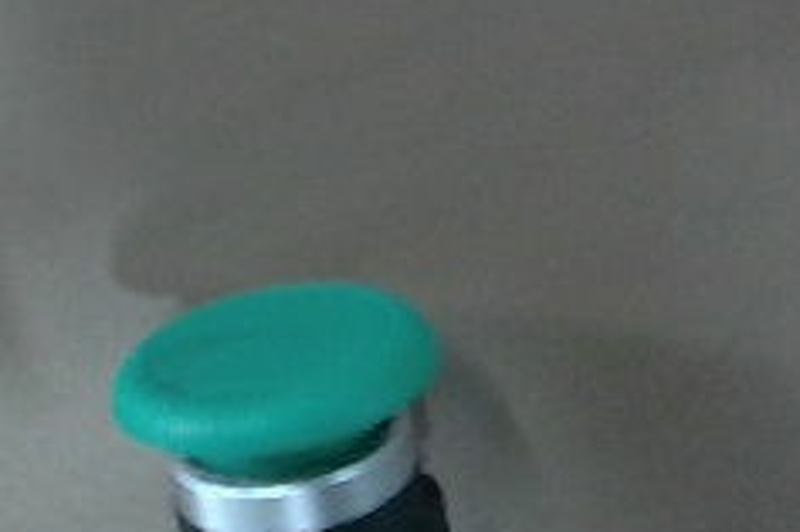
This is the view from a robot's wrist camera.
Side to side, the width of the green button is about 0.037 metres.
